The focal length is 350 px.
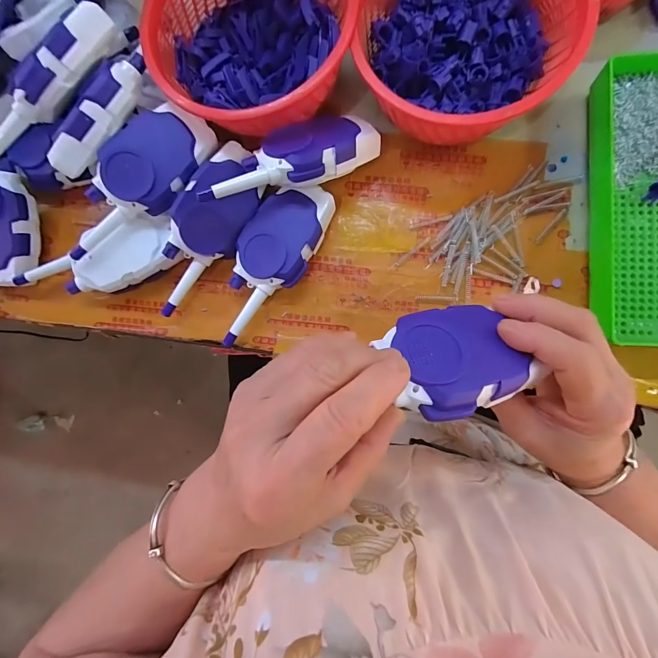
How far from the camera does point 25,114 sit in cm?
29.7

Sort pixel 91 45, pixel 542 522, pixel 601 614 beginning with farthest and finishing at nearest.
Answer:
pixel 91 45, pixel 542 522, pixel 601 614

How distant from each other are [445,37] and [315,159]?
0.528 feet

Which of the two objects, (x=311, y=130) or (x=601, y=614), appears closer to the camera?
(x=601, y=614)

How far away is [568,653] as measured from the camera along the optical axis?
0.15 metres

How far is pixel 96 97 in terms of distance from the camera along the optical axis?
28.6 cm

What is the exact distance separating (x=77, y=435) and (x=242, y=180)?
1228 mm

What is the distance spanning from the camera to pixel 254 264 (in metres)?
0.32

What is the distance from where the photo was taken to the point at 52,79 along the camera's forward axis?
0.927 feet

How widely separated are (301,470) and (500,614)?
4.69 inches

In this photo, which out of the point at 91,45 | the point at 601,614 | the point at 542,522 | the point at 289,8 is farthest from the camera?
the point at 289,8

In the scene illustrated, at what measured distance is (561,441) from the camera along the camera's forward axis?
0.22 metres

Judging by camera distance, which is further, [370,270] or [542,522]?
[370,270]

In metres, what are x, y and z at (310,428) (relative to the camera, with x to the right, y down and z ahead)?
(-0.007, 0.039, 0.138)

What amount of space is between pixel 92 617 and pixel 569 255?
458mm

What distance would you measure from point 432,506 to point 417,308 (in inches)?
6.90

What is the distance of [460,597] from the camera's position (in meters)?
0.17

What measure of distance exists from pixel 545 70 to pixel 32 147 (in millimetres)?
488

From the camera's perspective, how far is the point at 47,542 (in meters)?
1.14

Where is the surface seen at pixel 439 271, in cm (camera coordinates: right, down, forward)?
(10.4, -5.4, 33.0)

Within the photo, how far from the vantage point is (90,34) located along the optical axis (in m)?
0.28

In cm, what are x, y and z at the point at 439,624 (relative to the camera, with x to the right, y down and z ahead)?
(4.9, 13.1, 15.5)

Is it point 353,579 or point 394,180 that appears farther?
point 394,180
